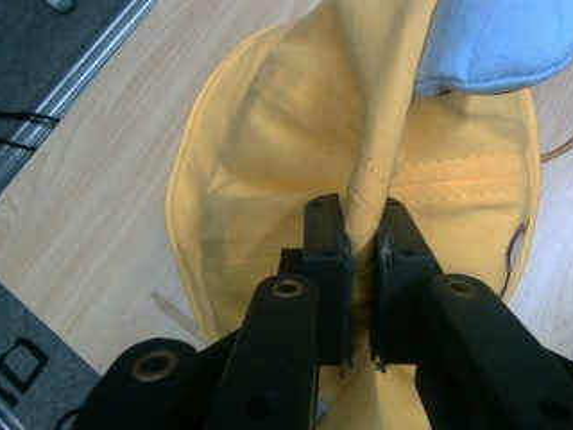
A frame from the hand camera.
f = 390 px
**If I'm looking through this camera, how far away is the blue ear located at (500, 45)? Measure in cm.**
Maybe 8.5 cm.

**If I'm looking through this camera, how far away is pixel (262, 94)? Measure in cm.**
Maybe 15.9 cm.

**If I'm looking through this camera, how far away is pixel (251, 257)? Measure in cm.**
Maybe 14.1 cm.

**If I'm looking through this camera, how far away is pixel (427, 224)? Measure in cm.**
Maybe 12.7 cm.

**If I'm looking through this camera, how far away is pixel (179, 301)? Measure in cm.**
Maybe 34.2 cm.

